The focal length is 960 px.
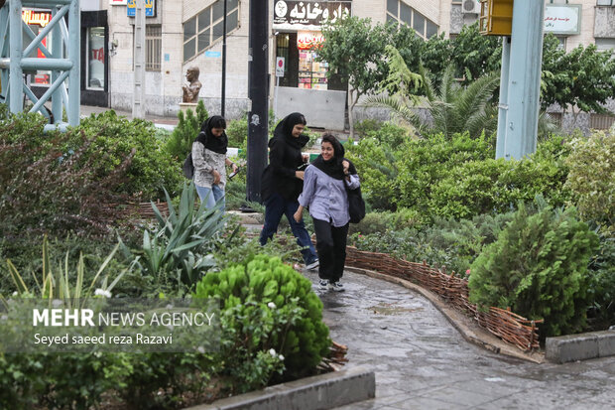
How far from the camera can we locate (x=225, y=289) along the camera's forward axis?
6.24m

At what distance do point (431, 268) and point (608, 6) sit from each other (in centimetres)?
3636

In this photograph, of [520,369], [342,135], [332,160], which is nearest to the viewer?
[520,369]

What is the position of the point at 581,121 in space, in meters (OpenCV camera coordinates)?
(11.99, -3.64, 42.19)

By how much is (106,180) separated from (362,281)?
12.3 feet

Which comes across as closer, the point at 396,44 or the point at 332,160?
the point at 332,160

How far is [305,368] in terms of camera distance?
20.9ft

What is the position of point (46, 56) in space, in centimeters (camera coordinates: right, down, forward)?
(-374, -213, 1380)

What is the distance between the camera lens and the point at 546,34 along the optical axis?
34.6m

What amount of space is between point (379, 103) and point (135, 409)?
52.1ft

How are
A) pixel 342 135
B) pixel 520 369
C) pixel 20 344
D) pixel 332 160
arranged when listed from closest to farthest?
pixel 20 344, pixel 520 369, pixel 332 160, pixel 342 135

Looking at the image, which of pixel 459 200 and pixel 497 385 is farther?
pixel 459 200

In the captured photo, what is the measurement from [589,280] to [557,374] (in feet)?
4.47

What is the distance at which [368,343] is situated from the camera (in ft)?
26.6

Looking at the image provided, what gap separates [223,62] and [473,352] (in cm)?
2884

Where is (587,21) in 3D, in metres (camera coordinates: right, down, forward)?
(12.63, -8.27, 43.47)

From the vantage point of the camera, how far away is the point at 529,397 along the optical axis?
6645 millimetres

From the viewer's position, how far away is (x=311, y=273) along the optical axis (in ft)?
36.9

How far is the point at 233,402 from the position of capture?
18.4 feet

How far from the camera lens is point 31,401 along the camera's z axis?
500 centimetres

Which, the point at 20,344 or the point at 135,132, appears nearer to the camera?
the point at 20,344

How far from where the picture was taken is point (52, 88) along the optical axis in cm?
1279

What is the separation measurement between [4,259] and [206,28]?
1586 inches
